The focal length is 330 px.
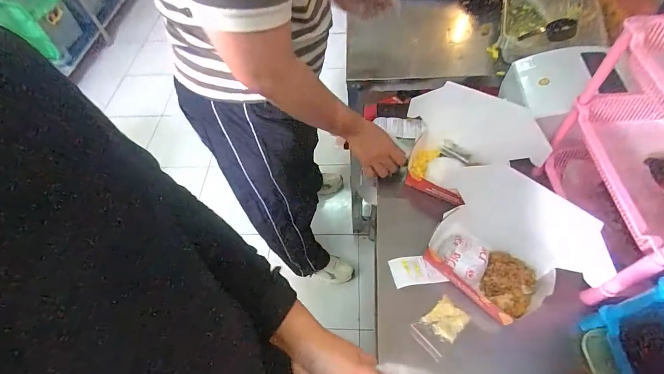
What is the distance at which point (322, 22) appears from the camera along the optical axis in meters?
0.638

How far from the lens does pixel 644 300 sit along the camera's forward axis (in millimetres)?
437

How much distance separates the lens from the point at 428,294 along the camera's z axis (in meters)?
0.598

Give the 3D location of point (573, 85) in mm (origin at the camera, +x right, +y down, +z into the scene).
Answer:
(550, -231, 753)

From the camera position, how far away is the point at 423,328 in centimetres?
56.9

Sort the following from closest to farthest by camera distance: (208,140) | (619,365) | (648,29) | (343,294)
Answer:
1. (648,29)
2. (619,365)
3. (208,140)
4. (343,294)

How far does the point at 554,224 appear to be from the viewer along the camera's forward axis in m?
0.515

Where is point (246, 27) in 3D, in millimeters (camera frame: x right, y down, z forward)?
(-117, -217, 449)

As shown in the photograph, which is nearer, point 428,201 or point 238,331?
point 238,331

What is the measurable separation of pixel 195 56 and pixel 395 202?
19.64 inches

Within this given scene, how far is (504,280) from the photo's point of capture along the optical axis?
1.888 ft

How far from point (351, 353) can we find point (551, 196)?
381 millimetres

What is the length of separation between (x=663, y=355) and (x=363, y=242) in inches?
40.76

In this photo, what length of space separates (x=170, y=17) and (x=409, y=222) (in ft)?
1.989

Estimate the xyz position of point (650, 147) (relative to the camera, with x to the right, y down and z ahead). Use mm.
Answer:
(519, -64, 538)

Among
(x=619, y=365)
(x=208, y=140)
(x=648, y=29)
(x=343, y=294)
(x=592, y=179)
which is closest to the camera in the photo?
(x=648, y=29)

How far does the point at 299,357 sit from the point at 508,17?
3.312 ft

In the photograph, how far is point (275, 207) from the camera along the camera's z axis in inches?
39.04

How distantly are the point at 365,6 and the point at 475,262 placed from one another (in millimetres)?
675

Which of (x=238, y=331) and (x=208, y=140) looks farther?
(x=208, y=140)

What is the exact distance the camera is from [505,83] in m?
0.780

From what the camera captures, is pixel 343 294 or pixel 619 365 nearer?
pixel 619 365

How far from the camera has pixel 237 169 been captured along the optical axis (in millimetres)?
875
